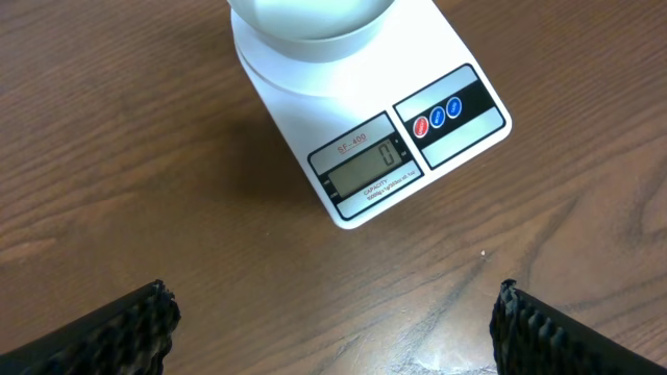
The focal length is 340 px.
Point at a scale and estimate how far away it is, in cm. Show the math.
Location: (388, 114)
Edge pixels: (279, 128), (450, 26)
Apparent size = √((450 - 279)² + (128 - 26)²) = 199 px
Physical size ≈ 15.0 cm
Depth = focal length · physical size / apparent size = 340 · 15.0 / 199 = 25.6 cm
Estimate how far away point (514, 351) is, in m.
0.088
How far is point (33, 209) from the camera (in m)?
0.269
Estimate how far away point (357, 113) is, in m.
0.246
